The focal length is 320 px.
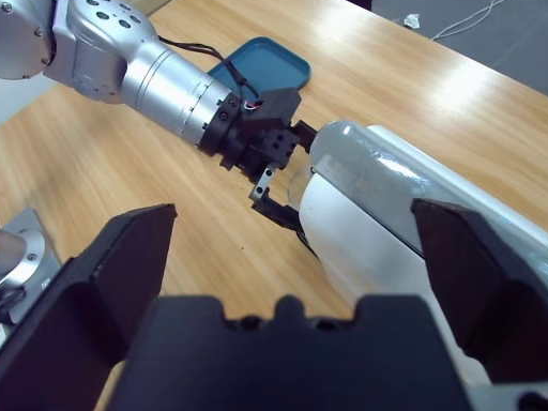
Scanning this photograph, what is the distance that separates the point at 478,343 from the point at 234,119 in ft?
0.89

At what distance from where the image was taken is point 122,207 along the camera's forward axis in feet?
1.75

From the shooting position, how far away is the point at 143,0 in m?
0.95

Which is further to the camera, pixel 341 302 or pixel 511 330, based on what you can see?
pixel 341 302

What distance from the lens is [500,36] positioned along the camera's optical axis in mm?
1438

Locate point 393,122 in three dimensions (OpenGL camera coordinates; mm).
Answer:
(181, 125, -481)

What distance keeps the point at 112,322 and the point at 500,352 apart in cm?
9.7

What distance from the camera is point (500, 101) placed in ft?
1.49

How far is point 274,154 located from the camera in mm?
306

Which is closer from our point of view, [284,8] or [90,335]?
[90,335]

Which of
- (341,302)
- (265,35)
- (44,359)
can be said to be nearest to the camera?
(44,359)

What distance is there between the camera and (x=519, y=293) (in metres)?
0.07

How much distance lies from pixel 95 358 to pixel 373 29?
2.135 feet

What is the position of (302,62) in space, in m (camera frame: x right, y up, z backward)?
(0.051, 0.252, -0.574)

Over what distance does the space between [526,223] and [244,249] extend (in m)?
0.33

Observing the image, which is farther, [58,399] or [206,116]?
[206,116]

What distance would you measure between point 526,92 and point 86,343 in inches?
23.18

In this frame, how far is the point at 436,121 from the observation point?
0.46 m

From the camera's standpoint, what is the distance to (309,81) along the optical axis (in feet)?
1.83

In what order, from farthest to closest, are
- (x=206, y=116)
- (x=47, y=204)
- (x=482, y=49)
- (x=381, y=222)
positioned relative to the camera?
(x=482, y=49), (x=47, y=204), (x=206, y=116), (x=381, y=222)

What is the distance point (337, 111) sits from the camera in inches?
20.27

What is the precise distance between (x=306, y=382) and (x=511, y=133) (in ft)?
1.69

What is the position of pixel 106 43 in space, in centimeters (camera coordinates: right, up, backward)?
(-15.2, 14.7, -30.2)
